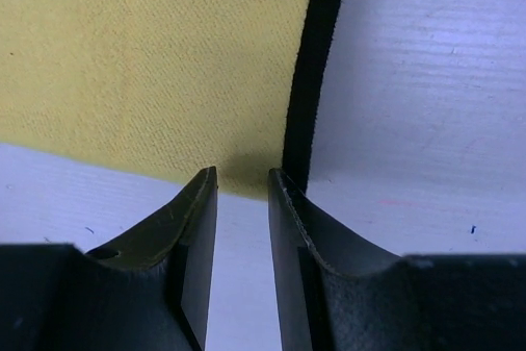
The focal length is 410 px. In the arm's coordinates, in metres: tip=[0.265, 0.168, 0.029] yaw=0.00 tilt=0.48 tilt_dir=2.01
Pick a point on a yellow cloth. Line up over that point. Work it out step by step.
Yellow cloth: pixel (104, 18)
Where the gripper would land: (252, 151)
Error right in the picture ≈ -0.058 m
Error up in the picture ≈ 0.052 m
Picture right, in the arm's axes = (cos(yaw), sin(yaw)) = (cos(0.00), sin(0.00)) = (1.000, 0.000)
Picture up, in the arm's axes = (-sin(yaw), cos(yaw)) = (0.000, 1.000)
Move = error right × picture right + error up × picture up = -0.058 × (1.000, 0.000) + 0.052 × (0.000, 1.000) = (-0.058, 0.052) m
Goal = tip + move = (0.265, 0.168) + (-0.058, 0.052) = (0.207, 0.220) m
Distance to move = √((-0.058)² + 0.052²) = 0.078 m
Lined up before moving (within 0.02 m)? 0.078 ≥ 0.02, so no
